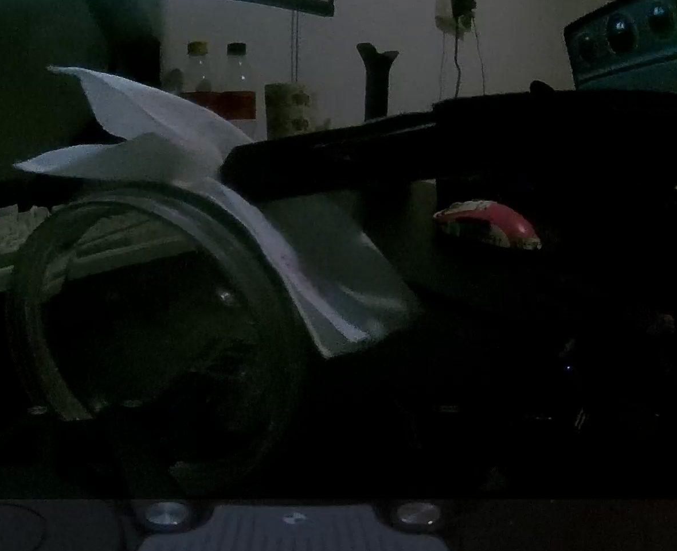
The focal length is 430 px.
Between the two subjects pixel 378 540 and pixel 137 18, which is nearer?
pixel 378 540

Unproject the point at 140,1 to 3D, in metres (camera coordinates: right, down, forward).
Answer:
(-0.277, -0.408, 0.499)

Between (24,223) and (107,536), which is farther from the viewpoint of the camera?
(24,223)

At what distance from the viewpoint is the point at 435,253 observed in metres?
0.40

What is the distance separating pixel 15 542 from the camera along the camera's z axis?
0.04 metres

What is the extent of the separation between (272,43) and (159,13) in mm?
221

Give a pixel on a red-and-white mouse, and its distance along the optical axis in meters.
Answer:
(486,225), 0.416 meters

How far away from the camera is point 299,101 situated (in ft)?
1.95

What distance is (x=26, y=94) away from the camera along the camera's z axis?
42.4 centimetres

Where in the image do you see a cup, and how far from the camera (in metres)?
(292, 110), 0.596 metres

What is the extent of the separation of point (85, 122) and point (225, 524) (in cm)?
60.4

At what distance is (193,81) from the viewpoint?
601 millimetres

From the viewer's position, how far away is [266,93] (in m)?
0.61

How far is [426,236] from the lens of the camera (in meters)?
0.45

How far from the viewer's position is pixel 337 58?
0.82 meters

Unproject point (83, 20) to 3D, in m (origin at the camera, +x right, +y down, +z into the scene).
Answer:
(-0.334, -0.355, 0.446)

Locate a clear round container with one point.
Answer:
(148,313)

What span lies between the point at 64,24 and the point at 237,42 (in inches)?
11.72

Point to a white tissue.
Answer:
(160, 130)

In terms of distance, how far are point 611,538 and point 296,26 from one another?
2.806ft

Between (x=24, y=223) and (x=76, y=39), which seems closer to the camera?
(x=24, y=223)
